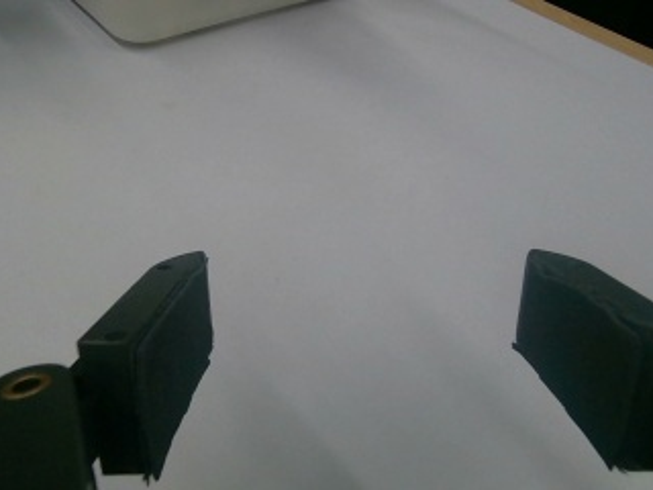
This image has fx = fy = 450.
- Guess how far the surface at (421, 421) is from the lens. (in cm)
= 15.5
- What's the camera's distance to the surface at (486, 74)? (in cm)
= 31.7
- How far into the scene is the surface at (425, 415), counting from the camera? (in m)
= 0.157
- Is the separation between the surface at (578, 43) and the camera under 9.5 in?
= nope
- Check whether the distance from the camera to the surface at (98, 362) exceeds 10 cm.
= nope
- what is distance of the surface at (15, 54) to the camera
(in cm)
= 27.1
